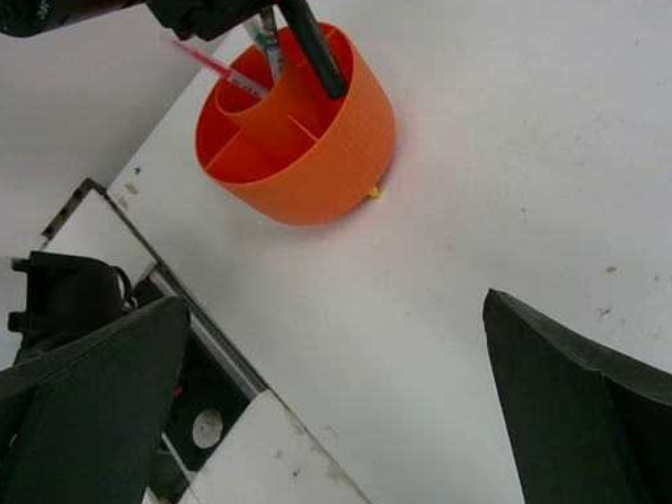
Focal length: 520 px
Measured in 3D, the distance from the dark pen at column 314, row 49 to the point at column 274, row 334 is 21.8 centimetres.
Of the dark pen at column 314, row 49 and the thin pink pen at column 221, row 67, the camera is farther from the thin pink pen.
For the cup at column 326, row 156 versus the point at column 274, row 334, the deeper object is the point at column 274, row 334.
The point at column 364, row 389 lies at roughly 36.1 centimetres from the camera.
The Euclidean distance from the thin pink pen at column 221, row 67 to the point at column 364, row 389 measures 25.2 centimetres.
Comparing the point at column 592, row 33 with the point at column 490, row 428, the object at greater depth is the point at column 592, row 33.
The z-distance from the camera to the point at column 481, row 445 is 30.8 centimetres.
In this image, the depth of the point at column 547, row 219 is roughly 34.0 centimetres.
